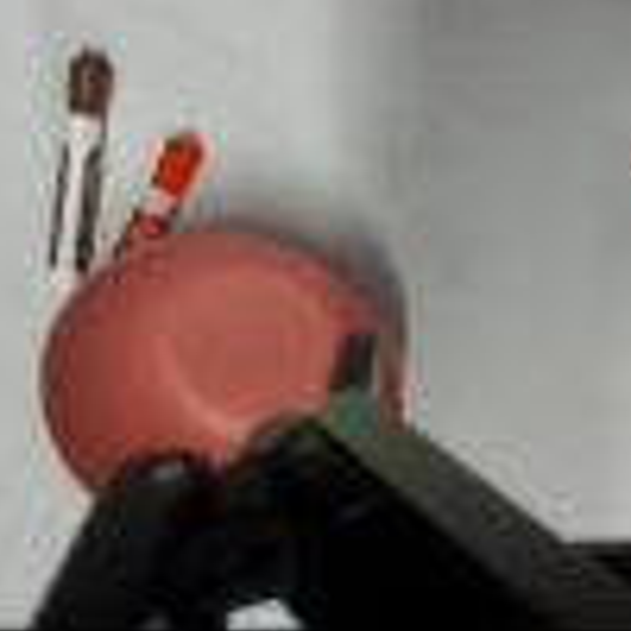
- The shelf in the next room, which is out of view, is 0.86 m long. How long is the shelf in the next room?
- 0.86 m
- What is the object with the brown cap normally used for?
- Writing or drawing
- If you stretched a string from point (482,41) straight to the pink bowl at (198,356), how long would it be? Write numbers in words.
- twenty-two centimetres
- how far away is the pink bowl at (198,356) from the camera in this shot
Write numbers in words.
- forty-three centimetres
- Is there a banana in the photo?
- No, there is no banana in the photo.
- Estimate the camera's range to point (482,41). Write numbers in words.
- thirty-five centimetres
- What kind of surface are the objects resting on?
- A plain, light grey or white surface
